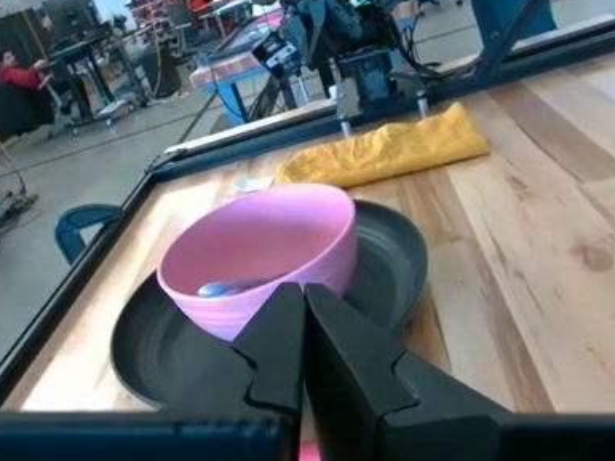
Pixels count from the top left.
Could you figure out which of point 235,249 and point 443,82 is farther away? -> point 443,82
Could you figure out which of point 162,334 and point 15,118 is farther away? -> point 15,118
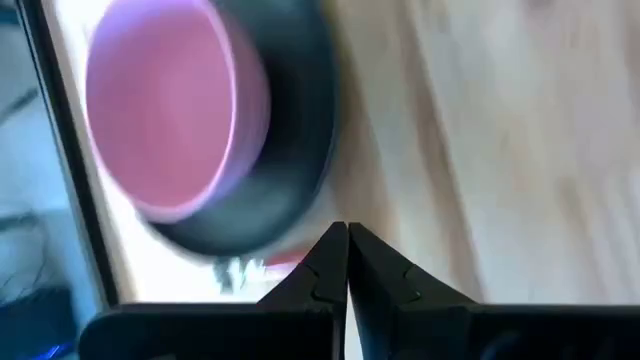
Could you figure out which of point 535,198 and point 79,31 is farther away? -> point 79,31
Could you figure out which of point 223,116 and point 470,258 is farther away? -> point 223,116
